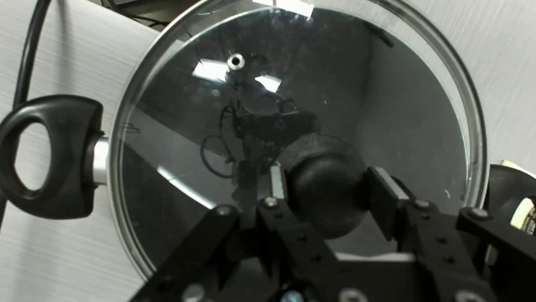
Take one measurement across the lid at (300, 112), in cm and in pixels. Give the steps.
Actual span ≈ 25.2 cm
Edge pixels: (110, 151), (469, 78)
Apparent span = √((469 − 110)² + (151 − 78)²) = 366 px
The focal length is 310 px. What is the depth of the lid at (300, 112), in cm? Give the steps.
Distance from the camera = focal length × actual span / apparent span = 310 × 25.2 / 366 = 21.3 cm
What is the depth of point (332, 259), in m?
0.089
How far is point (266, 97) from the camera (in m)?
0.209
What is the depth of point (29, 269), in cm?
31.2
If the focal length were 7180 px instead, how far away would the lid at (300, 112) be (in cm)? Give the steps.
Distance from the camera = focal length × actual span / apparent span = 7180 × 25.2 / 366 = 494.4 cm
